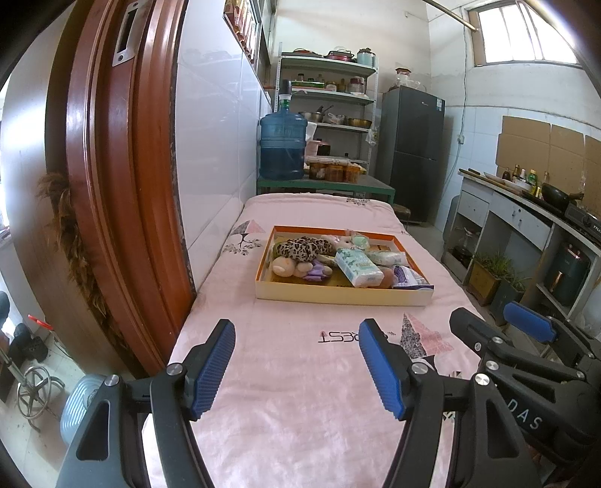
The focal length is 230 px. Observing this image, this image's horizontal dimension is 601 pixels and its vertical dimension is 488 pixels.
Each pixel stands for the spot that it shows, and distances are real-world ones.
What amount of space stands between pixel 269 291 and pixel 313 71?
2639 mm

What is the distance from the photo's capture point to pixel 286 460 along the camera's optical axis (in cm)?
15.6

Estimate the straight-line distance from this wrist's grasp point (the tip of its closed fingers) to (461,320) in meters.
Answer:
0.107

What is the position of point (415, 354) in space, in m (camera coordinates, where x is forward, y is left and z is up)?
(0.275, -0.165, -0.130)

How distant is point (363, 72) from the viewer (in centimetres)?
176.9

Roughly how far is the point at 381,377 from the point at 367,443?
0.166 meters

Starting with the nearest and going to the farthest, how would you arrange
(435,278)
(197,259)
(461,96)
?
(197,259) < (435,278) < (461,96)

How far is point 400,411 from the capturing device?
60 millimetres

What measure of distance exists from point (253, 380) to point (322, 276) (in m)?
0.209

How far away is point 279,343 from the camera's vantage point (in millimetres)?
288

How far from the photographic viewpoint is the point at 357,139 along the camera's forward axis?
226.7 centimetres

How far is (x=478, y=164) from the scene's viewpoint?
154.3 centimetres

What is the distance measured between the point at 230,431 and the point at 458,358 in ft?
1.040

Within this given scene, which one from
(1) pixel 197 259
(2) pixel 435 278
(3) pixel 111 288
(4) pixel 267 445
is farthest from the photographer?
(2) pixel 435 278

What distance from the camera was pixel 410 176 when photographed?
6.807 ft

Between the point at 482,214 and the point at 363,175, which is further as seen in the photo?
the point at 363,175

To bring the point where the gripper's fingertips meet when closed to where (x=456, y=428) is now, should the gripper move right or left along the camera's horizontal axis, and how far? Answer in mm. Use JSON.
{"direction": "right", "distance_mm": 62}

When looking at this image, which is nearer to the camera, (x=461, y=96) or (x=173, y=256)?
(x=173, y=256)

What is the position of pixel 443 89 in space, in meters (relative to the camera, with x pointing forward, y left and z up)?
(1.680, -1.678, 2.000)

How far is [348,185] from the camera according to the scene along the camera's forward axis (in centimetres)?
122.6

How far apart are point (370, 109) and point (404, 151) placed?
2.020ft

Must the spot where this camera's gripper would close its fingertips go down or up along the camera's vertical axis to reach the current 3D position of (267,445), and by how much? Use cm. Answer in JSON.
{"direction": "down", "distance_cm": 14.1}

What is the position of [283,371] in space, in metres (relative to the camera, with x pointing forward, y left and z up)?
(0.251, 0.017, -0.129)

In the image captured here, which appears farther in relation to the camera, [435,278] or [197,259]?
[435,278]

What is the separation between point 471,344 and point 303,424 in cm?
17.7

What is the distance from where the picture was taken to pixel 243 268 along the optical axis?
432mm

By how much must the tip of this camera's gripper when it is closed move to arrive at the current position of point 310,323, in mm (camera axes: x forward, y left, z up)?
(193, -18, -53)
